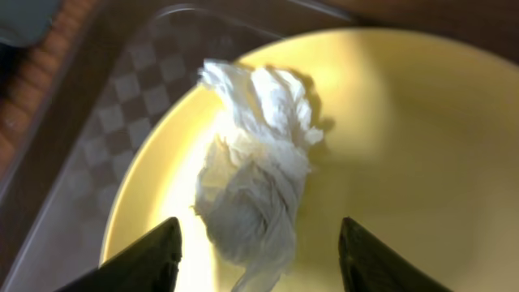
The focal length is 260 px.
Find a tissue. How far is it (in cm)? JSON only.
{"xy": [253, 173], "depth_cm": 9.2}
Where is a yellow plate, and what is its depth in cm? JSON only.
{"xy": [415, 100], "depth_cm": 10.3}
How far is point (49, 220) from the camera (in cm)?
12.9
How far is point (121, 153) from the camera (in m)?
0.128
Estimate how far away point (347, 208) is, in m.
0.110
